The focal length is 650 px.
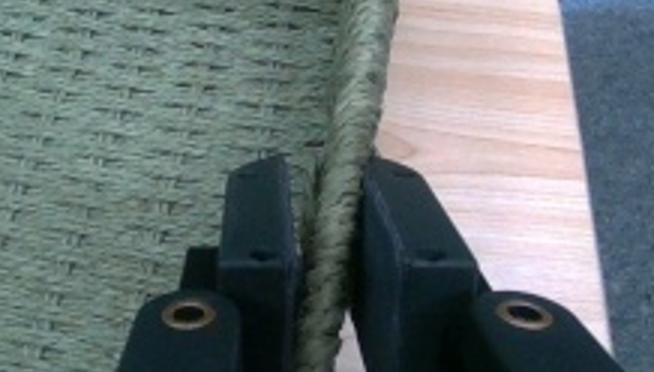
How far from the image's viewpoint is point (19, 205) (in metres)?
0.209

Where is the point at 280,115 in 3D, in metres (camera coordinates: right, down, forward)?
(-0.018, -0.026, 0.237)

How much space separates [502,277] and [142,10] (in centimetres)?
17.2

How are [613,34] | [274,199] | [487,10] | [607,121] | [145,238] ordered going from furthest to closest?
[613,34], [607,121], [487,10], [145,238], [274,199]

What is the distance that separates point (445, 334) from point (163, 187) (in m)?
0.156

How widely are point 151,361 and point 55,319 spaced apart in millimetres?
144

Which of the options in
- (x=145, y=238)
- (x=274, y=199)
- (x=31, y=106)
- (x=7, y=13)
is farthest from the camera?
(x=7, y=13)

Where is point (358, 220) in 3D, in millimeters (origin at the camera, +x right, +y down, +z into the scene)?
(4, 5, 95)

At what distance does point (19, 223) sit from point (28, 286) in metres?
0.024

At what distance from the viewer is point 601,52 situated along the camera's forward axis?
124.5cm

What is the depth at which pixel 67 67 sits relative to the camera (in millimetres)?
242

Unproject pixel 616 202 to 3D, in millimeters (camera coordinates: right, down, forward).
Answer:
(454, 26, 1089)

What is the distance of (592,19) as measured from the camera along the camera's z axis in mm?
1288

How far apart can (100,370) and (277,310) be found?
0.422 ft

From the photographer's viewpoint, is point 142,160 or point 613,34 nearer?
point 142,160

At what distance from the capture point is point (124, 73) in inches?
9.55

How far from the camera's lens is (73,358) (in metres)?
0.185

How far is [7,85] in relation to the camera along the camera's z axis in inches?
9.24

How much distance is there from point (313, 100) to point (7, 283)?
0.123m

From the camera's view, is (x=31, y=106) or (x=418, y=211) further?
(x=31, y=106)

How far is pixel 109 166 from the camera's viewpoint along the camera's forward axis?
0.722 feet

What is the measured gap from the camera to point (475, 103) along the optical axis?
257 millimetres
